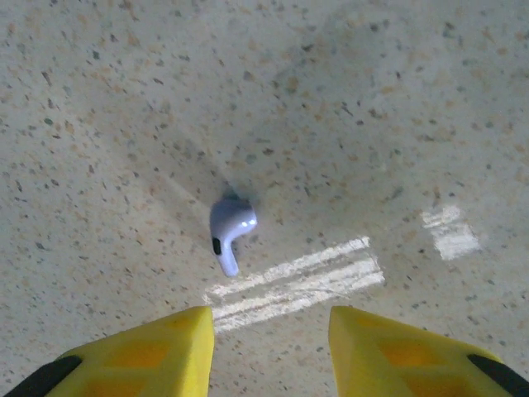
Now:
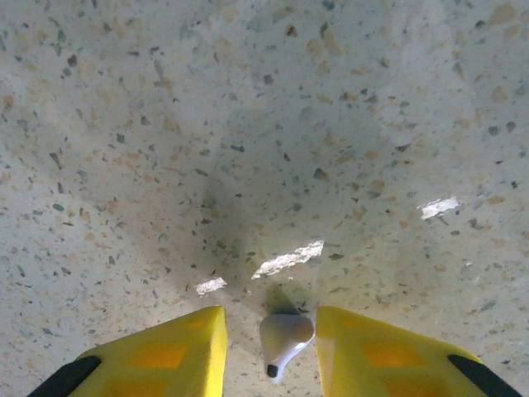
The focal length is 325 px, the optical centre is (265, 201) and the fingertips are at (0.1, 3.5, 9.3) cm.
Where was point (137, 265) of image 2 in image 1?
[111, 172]
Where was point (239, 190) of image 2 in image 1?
[187, 95]
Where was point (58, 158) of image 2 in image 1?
[48, 76]
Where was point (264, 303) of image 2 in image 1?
[215, 203]
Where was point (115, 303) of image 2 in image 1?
[94, 212]
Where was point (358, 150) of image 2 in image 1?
[274, 52]
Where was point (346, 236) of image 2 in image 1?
[274, 131]
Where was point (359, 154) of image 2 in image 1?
[276, 55]
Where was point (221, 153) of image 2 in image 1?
[172, 63]
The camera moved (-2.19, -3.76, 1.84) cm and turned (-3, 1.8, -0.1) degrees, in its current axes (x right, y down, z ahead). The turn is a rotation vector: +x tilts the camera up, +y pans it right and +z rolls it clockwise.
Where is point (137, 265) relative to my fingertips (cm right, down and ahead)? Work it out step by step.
In image 1: (111, 172)
Lens distortion: small
Without the rotation = (111, 172) rotated by (3, -1.8, 0.1) degrees = (97, 154)
Disparity in y = 154 - 265 = -111 px
Pixels from centre = 154 - 201 = -47 px
Depth = (focal length × move down - pixels from centre × move ahead) / disparity = (325 × (-3.76) - (-47) × 1.84) / (-111) = (-1222 - (-86.48)) / (-111) = -1135.52 / (-111) = 10.2 cm
Right of the camera = (x - centre x) × depth / focal length = (137 - 265) × 10.2 / 325 = -4.0 cm
Down from the camera = (y - centre y) × depth / focal length = (265 - 201) × 10.2 / 325 = 2.0 cm
From the fingertips = (right, down, depth) - fingertips = (-4.0, 2.0, 10.2) - (0.1, 3.5, 9.3) = (-4.1, -1.5, 0.9) cm
Would closing now pinch that exact spot? maybe
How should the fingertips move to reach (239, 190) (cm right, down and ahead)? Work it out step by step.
In image 1: (187, 95)
Lens distortion: small
Without the rotation = (187, 95) rotated by (3, -1.8, 0.1) degrees = (175, 75)
Disparity in y = 75 - 190 = -115 px
Pixels from centre = 75 - 201 = -126 px
Depth = (focal length × move down - pixels from centre × move ahead) / disparity = (325 × (-3.76) - (-126) × 1.84) / (-115) = (-1222 - (-231.84)) / (-115) = -990.16 / (-115) = 8.6 cm
Right of the camera = (x - centre x) × depth / focal length = (239 - 265) × 8.6 / 325 = -0.7 cm
Down from the camera = (y - centre y) × depth / focal length = (190 - 201) × 8.6 / 325 = -0.3 cm
From the fingertips = (right, down, depth) - fingertips = (-0.7, -0.3, 8.6) - (0.1, 3.5, 9.3) = (-0.8, -3.8, -0.7) cm
Would closing now pinch that exact spot? no
